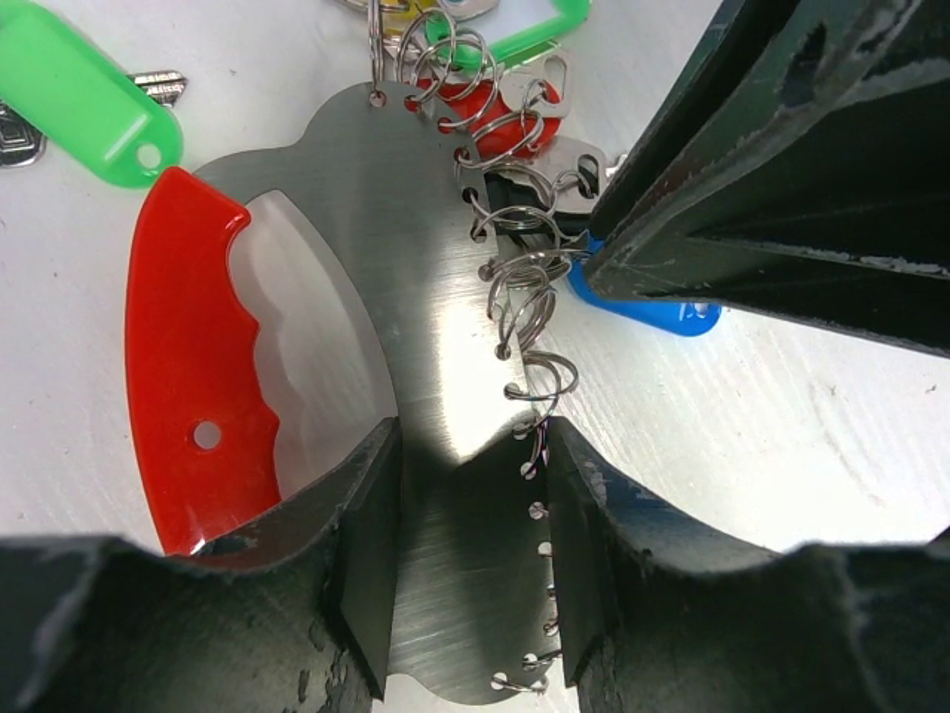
the green tag seen at (61, 85) offset left or right of the jaws - left 9.2cm
the red curved handle seen at (189, 330) side relative to gripper (left/right) - left
hand lateral shift for the silver metal plate seen at (367, 174) - left 2.6cm
the silver metal plate seen at (367, 174) forward separation from the gripper tips along the gripper's axis - 4.3cm
